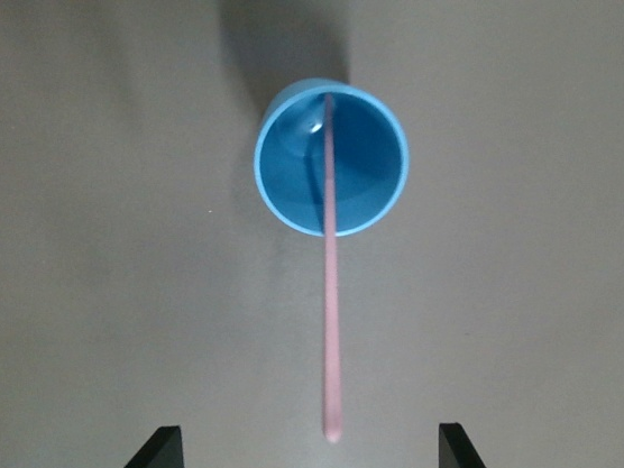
**how should u move the fingers to reach the blue cup (side, height, depth)
Use a full sentence.**
Expressed in the hand's own frame, the displacement to the blue cup is 3.0 cm right, 12.8 cm up and 12.1 cm forward.

